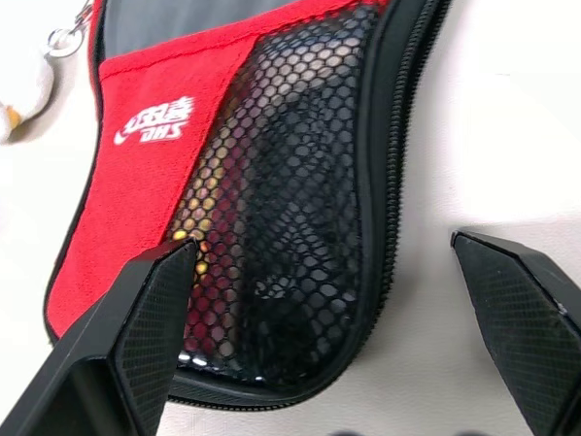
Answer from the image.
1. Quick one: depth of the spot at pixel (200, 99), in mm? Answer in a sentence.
The distance from the camera to the spot at pixel (200, 99) is 129 millimetres.
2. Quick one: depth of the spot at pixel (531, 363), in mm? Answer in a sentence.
The distance from the camera to the spot at pixel (531, 363) is 71 millimetres.
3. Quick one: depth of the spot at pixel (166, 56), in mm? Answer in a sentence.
The distance from the camera to the spot at pixel (166, 56) is 150 millimetres.
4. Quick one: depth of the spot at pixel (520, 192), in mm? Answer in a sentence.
The distance from the camera to the spot at pixel (520, 192) is 103 millimetres.
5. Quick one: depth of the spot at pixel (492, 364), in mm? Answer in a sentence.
The distance from the camera to the spot at pixel (492, 364) is 94 millimetres.
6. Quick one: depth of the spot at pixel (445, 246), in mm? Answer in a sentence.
The distance from the camera to the spot at pixel (445, 246) is 105 millimetres.
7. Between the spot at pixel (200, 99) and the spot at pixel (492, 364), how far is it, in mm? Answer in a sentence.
In the real scene, the spot at pixel (492, 364) and the spot at pixel (200, 99) are separated by 116 millimetres, point to point.
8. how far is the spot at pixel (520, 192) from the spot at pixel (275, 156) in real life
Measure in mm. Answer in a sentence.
The distance separating the spot at pixel (275, 156) and the spot at pixel (520, 192) is roughly 68 millimetres.
